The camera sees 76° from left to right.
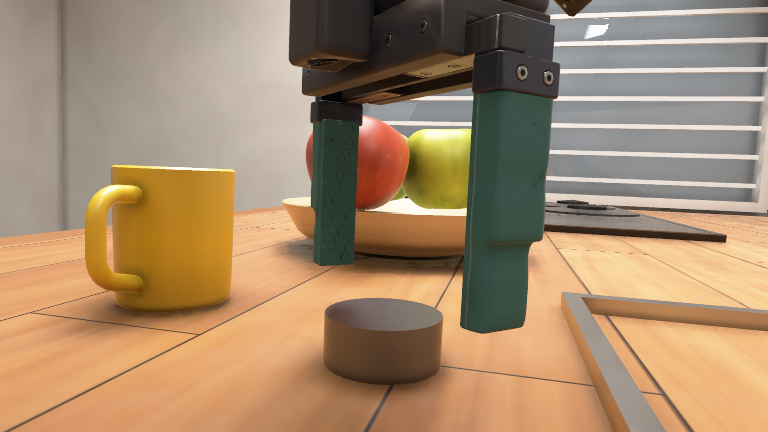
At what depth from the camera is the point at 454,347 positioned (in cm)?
27.8

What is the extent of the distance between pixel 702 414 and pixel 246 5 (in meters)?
2.50

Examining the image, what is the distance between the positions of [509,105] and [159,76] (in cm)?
268.2

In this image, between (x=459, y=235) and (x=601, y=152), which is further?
(x=601, y=152)

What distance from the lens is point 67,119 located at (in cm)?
262.2

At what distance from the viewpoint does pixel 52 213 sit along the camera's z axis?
2607mm

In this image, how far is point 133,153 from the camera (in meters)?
2.54

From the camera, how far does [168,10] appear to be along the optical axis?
2.43 meters

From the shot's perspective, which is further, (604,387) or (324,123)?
(324,123)

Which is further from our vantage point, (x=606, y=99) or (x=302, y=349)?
(x=606, y=99)

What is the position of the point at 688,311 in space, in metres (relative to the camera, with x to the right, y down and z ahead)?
(0.212, 0.067, 0.346)

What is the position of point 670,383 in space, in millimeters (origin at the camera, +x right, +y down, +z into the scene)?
(138, 81, 240)

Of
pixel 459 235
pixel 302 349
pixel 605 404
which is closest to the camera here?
pixel 605 404

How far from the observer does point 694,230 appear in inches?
36.72

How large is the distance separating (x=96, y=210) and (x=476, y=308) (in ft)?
0.75

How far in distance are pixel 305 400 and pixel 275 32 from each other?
234.6cm

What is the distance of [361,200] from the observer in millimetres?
483

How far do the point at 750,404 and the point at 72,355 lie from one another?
31.7 cm

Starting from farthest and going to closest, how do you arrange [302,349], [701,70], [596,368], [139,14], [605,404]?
[139,14], [701,70], [302,349], [596,368], [605,404]

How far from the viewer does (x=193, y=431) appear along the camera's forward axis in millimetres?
179

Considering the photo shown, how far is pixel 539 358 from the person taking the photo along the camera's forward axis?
0.874 feet

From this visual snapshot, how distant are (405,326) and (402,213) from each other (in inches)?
10.15

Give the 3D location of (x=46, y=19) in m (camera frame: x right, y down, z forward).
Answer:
(-1.706, -0.993, 2.509)
